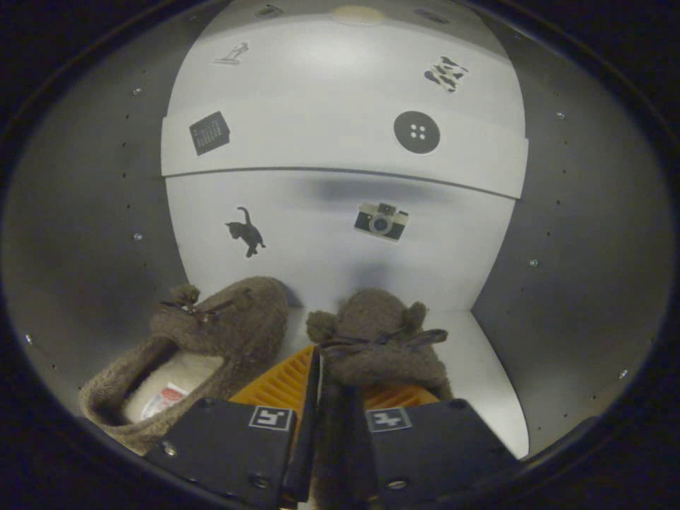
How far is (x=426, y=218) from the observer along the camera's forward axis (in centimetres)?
18.7

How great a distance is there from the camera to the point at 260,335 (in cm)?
14.6

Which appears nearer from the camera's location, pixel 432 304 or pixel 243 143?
pixel 243 143

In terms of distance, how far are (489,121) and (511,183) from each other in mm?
69

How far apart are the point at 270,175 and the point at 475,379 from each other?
27.7cm

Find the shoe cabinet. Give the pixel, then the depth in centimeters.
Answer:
[342, 212], 18.6 centimeters

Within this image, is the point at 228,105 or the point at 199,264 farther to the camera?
the point at 199,264

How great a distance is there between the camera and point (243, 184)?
17.1cm

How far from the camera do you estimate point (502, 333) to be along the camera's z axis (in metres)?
0.180

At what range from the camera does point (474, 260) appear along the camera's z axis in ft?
0.684

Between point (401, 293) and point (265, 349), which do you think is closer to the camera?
point (265, 349)

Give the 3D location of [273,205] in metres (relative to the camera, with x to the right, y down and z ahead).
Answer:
(-0.054, -0.047, 0.182)

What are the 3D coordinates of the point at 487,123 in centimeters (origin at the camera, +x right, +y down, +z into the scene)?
(12.7, -13.1, 13.7)

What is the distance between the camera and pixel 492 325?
0.656 ft

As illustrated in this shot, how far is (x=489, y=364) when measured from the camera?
6.84 inches

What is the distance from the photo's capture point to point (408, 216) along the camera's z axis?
18.7 centimetres

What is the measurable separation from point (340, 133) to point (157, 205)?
177 mm

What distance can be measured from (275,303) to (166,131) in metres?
0.213
